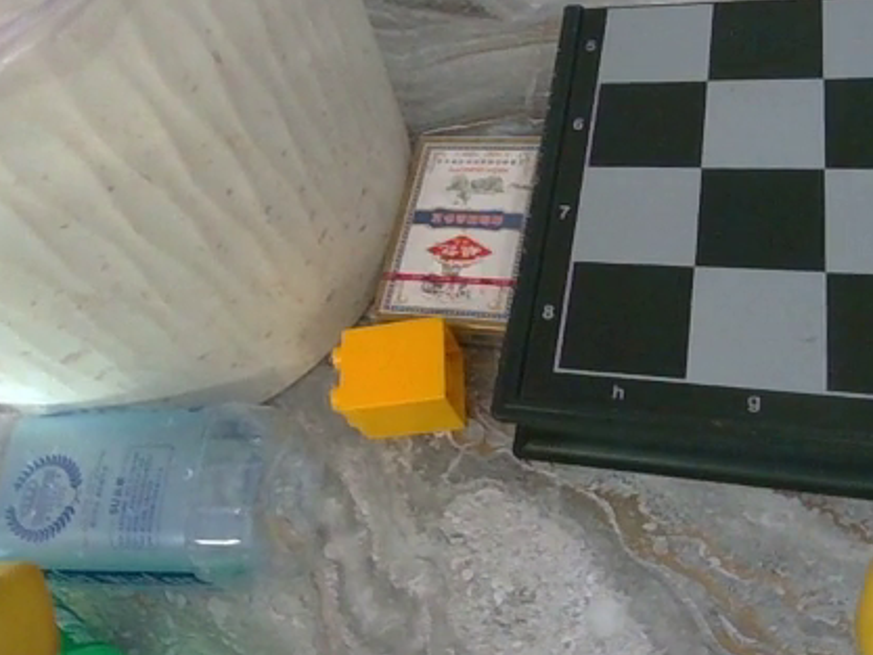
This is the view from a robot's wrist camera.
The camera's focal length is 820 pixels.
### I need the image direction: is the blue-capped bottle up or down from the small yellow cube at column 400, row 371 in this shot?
Down.

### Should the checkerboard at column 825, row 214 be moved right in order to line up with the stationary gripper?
No.

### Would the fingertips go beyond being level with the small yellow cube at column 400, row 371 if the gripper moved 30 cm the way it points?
Yes.

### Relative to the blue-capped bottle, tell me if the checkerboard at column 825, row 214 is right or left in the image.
Right.

